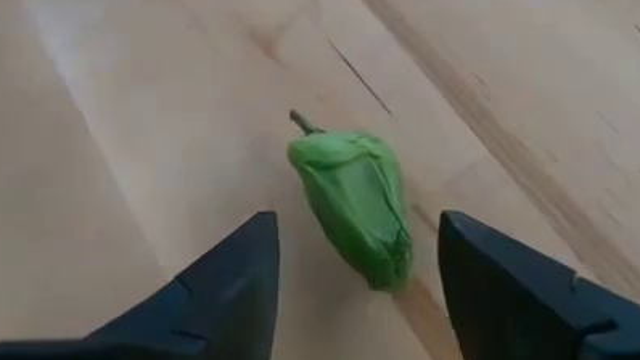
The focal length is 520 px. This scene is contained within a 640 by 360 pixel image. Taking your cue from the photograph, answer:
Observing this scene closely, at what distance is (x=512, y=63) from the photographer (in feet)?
0.476

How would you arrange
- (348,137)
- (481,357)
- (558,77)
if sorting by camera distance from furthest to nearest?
(558,77)
(348,137)
(481,357)

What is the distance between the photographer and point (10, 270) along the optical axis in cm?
13.7

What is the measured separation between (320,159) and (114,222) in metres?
0.061

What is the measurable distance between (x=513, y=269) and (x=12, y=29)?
0.161 meters

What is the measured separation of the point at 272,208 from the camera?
0.137 m

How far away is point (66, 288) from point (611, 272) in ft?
0.443

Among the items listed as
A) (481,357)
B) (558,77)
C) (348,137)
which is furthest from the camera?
(558,77)

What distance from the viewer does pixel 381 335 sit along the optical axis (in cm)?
12.6

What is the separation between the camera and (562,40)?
0.479ft

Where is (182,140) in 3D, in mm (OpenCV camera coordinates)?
(-38, -11, 144)

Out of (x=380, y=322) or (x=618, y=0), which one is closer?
(x=380, y=322)

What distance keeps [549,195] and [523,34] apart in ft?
0.157

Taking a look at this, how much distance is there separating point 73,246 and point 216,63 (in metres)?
0.064

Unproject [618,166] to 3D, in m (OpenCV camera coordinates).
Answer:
(0.077, -0.004, 0.134)

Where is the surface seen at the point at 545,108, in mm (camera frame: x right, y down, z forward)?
(61, -20, 141)

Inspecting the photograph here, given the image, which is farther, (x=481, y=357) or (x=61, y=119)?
(x=61, y=119)

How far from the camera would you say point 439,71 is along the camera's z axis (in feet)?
0.479

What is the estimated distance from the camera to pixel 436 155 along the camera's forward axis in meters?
0.139

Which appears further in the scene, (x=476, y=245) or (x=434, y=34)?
(x=434, y=34)

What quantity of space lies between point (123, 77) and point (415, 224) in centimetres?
9.4

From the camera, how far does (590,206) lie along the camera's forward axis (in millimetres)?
132

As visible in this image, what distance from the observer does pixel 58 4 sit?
16.2 cm
